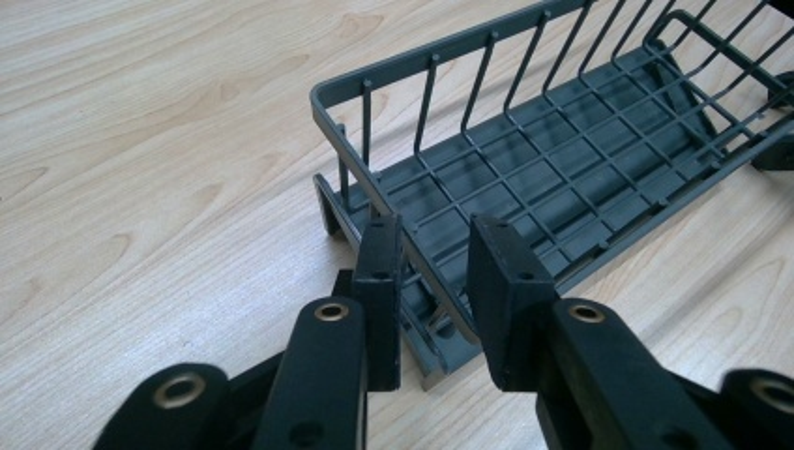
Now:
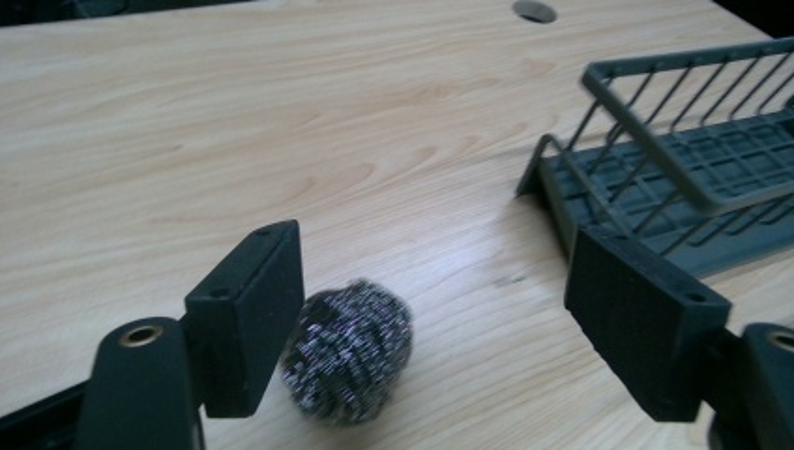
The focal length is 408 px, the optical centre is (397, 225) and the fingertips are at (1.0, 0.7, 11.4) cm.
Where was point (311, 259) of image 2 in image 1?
[40, 413]
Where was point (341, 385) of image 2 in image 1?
out of view
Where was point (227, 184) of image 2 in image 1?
out of view
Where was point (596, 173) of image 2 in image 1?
[408, 200]
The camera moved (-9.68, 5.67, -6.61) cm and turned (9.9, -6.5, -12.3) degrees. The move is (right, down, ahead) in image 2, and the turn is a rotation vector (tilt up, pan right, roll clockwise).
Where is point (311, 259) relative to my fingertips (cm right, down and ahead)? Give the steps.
Same point in image 1: (40, 413)
Lens distortion: small
With the camera's turn undone = (40, 413) rotated by (-9.9, 6.5, 12.3) degrees = (54, 405)
Disparity in x = 54 - 311 = -257 px
Pixels from centre = 54 - 397 = -343 px
Depth = (focal length · move right - pixels from centre · move ahead) / disparity = (408 · (-9.68) - (-343) · (-6.61)) / (-257) = (-3949.44 - 2267.23) / (-257) = -6216.67 / (-257) = 24.2 cm
Right of the camera = (x - centre x) · depth / focal length = (311 - 397) · 24.2 / 408 = -5.1 cm
Down from the camera = (y - centre y) · depth / focal length = (259 - 225) · 24.2 / 408 = 2.0 cm
From the fingertips = (right, down, depth) - fingertips = (-5.1, 2.0, 24.2) - (1.0, 0.7, 11.4) = (-6.1, 1.3, 12.8) cm
Between the fingers? no
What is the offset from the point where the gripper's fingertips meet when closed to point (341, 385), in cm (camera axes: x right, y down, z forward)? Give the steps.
Same point in image 1: out of view, so can't triangulate
Depth by eye ≈ 15.5 cm
Right of the camera = (x - centre x) · depth / focal length = (341 - 397) · 15.5 / 408 = -2.1 cm
Down from the camera = (y - centre y) · depth / focal length = (385 - 225) · 15.5 / 408 = 6.1 cm
From the fingertips = (right, down, depth) - fingertips = (-2.1, 6.1, 15.5) - (1.0, 0.7, 11.4) = (-3.1, 5.4, 4.1) cm
Between the fingers? no
